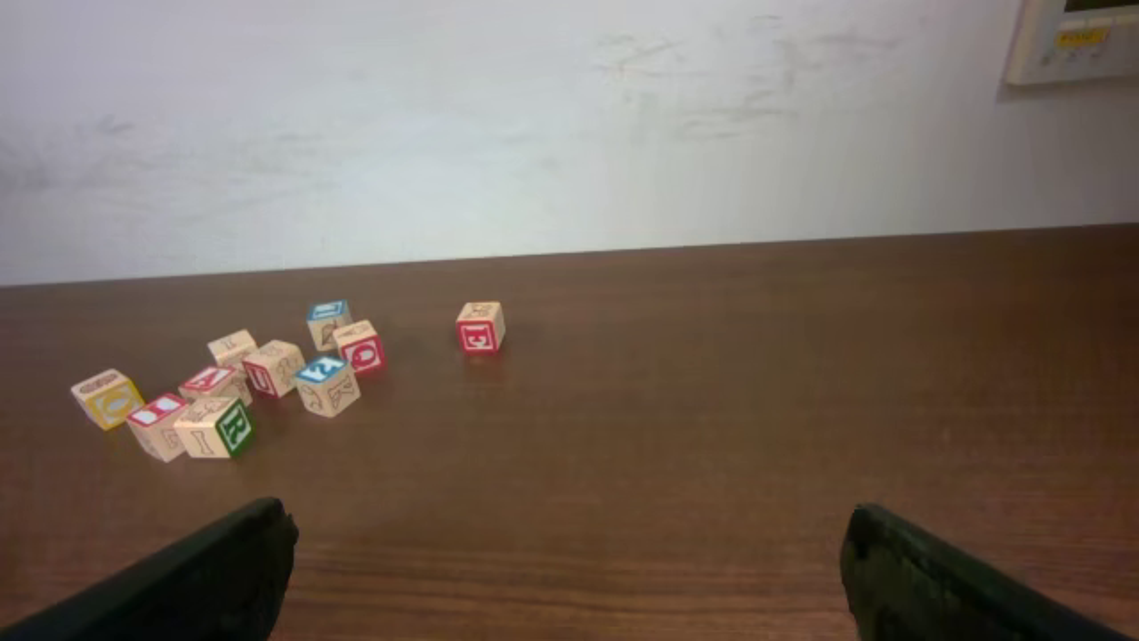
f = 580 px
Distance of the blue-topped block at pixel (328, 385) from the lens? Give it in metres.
0.41 m
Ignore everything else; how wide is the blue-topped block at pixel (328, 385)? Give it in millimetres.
41 mm
